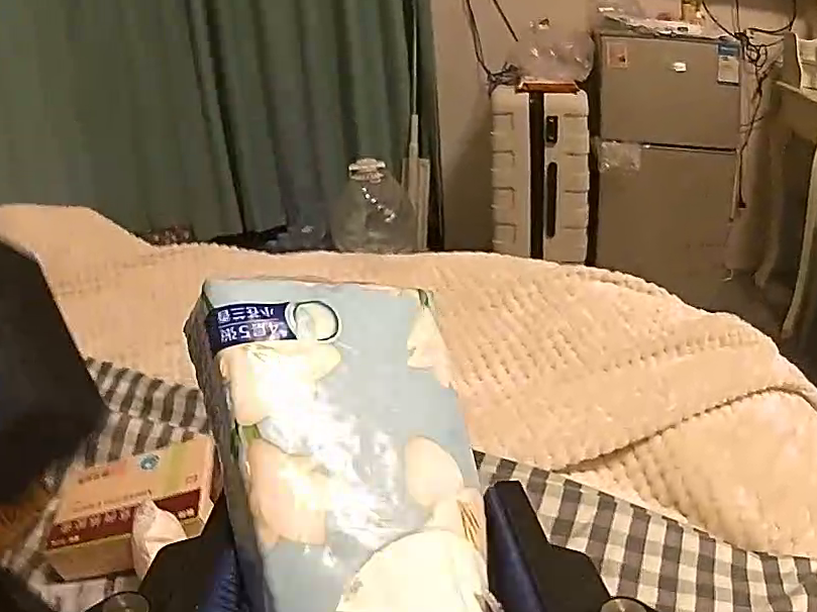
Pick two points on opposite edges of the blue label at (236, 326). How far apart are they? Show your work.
True span ≈ 1.5 cm
Opposite edges: (207, 333), (287, 316)
Apparent span = sqrt((287 - 207)^2 + (333 - 316)^2) = 82 px
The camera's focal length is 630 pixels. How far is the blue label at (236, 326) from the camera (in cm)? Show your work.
Depth = focal length * true span / apparent span = 630 * 1.5 / 82 = 11.5 cm
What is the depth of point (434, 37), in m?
1.891
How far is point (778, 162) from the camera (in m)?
1.603
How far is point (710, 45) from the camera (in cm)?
132.6
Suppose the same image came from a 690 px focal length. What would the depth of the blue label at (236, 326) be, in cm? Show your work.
Depth = focal length * true span / apparent span = 690 * 1.5 / 82 = 12.6 cm
